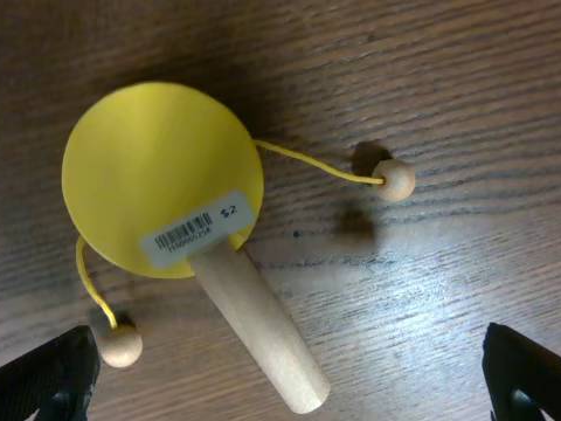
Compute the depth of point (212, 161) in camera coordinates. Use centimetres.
9.6 centimetres

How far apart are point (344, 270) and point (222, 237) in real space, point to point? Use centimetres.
4.4 centimetres

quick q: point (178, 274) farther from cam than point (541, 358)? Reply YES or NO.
YES

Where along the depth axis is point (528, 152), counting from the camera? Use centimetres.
12.1 centimetres

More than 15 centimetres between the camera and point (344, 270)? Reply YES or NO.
NO

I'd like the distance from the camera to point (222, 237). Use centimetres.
10.1 centimetres

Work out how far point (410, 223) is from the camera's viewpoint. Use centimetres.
12.2 centimetres

